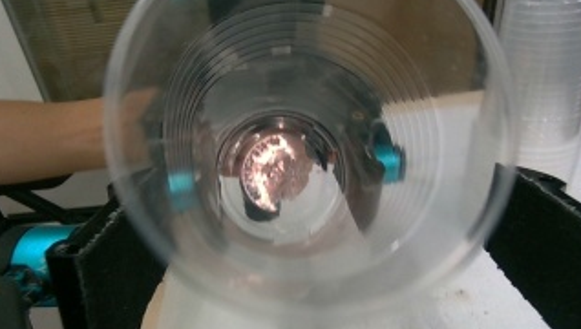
How far are the surface at column 525, row 125 and the surface at column 539, row 211 from each other (m)? Tell me briefly. Answer: I get 0.204 metres.
Between the surface at column 474, row 269 and the surface at column 563, row 103, which is further from where the shot was taken? Tell me briefly. Answer: The surface at column 474, row 269 is further away.
The surface at column 525, row 156 to the surface at column 563, row 103, how far (m)? Tell me briefly. Answer: Roughly 0.039 metres in a straight line.
Given the surface at column 37, row 183 and the surface at column 457, row 293, return the one closer to the camera. Tell me briefly. Answer: The surface at column 457, row 293 is in front.
Does the surface at column 525, row 125 lie beyond 0.4 metres of the camera? Reply YES or NO. Answer: NO
Tell me: the surface at column 525, row 156 or the surface at column 539, row 211, which is nearer the camera? Tell me briefly. Answer: The surface at column 539, row 211 is nearer.
Please estimate how far the surface at column 474, row 269 lies from the surface at column 37, row 183. (in m) Tell me briefly. Answer: That's roughly 0.423 metres.
